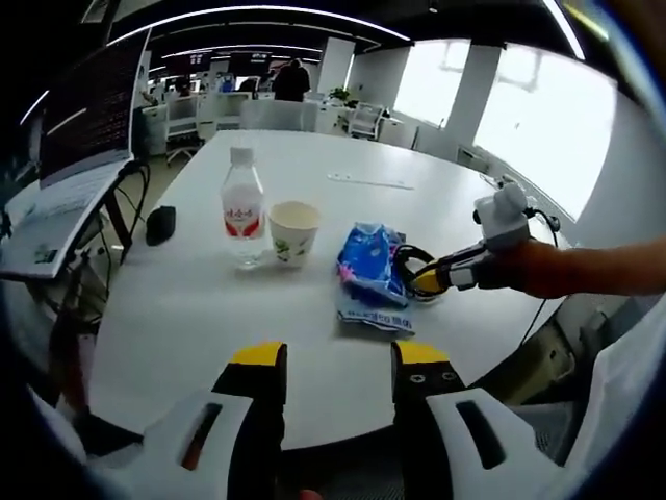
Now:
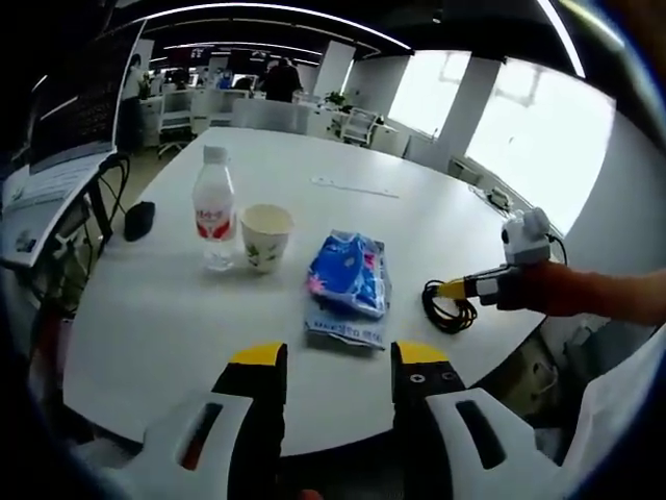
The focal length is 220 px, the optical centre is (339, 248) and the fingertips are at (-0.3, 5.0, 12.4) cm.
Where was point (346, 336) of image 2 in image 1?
[378, 323]
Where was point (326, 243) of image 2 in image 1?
[351, 235]
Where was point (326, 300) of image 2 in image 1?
[358, 290]
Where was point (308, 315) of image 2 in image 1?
[340, 305]
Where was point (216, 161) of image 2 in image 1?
[244, 162]
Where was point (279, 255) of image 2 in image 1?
[307, 250]
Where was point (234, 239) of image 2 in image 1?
[263, 236]
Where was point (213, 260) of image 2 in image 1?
[242, 259]
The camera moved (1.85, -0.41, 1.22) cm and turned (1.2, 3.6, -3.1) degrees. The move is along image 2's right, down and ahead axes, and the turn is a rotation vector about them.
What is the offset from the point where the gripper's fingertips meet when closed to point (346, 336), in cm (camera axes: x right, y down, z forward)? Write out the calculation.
Match in image 1: (378, 323)
Lens distortion: too large to triangulate
Depth by eye ≈ 24.1 cm
Right of the camera ≈ 0.8 cm
Down from the camera ≈ 10.2 cm
Offset = (right, down, depth) - fingertips = (0.8, 10.2, 24.1) - (-0.3, 5.0, 12.4) = (1.1, 5.2, 11.7) cm
Is that point where the fingertips would close? no
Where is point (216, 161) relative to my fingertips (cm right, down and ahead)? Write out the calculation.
Match in image 1: (244, 162)
Lens distortion: too large to triangulate
Depth by eye ≈ 19.1 cm
Right of the camera ≈ -12.7 cm
Down from the camera ≈ -9.0 cm
Offset = (right, down, depth) - fingertips = (-12.7, -9.0, 19.1) - (-0.3, 5.0, 12.4) = (-12.4, -14.0, 6.7) cm
Is that point where the fingertips would close? no
